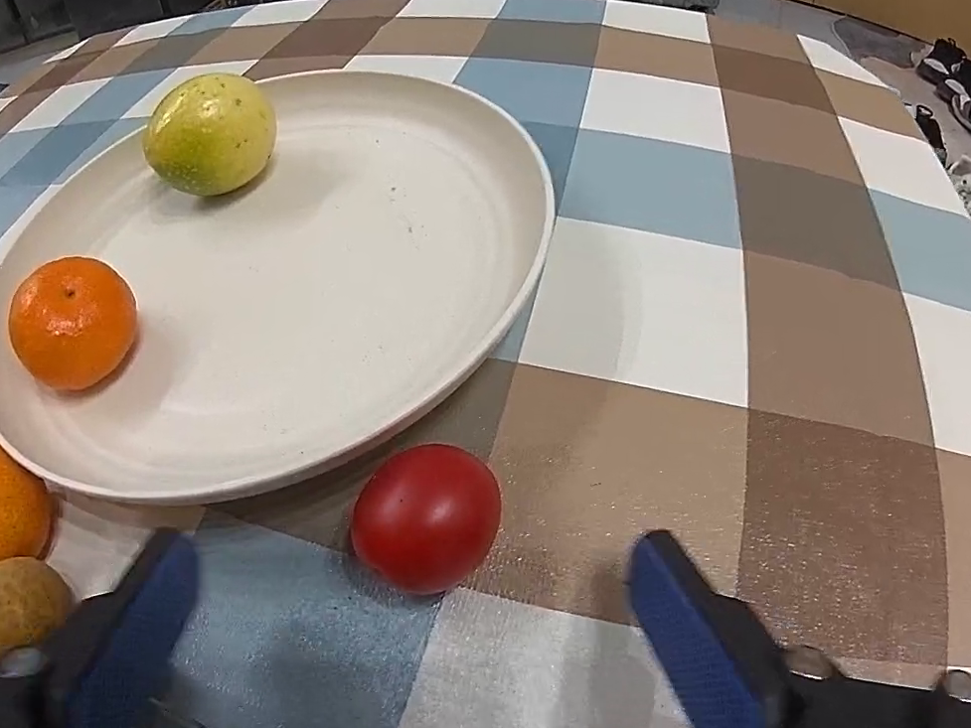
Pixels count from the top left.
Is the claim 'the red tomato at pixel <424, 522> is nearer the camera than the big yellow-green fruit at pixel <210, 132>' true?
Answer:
yes
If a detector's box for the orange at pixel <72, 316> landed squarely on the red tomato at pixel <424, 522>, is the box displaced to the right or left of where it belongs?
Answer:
right
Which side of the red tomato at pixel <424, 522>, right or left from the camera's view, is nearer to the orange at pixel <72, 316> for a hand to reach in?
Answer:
left
